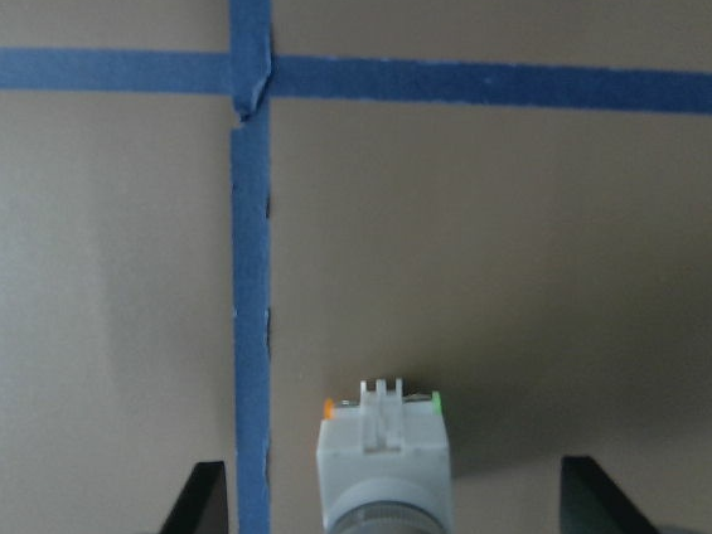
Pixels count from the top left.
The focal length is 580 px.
What's the depth to the brown paper-covered table at (542, 277)? (in centimetres)
15.5 cm
What's the camera depth reading for the spot at pixel (134, 49)? (in centimetres)
14.3 cm
Need depth of the spot at pixel (669, 241) from the camera. (in centimetres)
15.1 cm
If I'm looking through this camera, how far away is the spot at pixel (169, 190)? (in centimetres)
15.2 cm
Say the depth of the spot at pixel (447, 187). (in centimetres)
15.0 cm
What is the depth value of the spot at pixel (282, 306)? (in centimetres)
16.0 cm
Along the viewing direction, how far away is the spot at pixel (141, 163)? (in centimetres)
15.0 cm
Work out how far the spot at pixel (240, 44) is from the camera's viewpoint. (in centimetres)
14.2 cm
